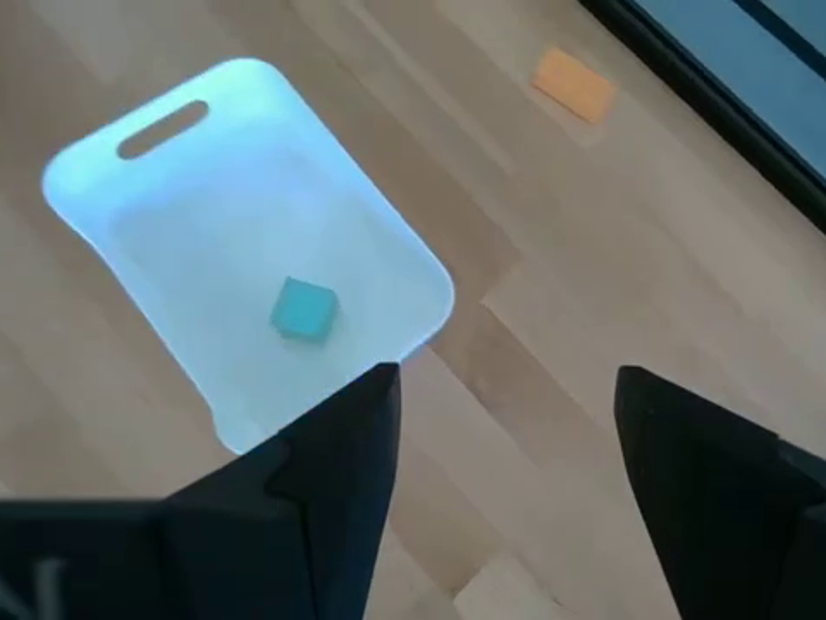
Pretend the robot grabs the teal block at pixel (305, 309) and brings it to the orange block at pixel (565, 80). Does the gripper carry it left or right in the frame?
right
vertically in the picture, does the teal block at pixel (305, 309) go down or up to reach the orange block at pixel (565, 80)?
up
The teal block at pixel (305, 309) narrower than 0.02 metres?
no
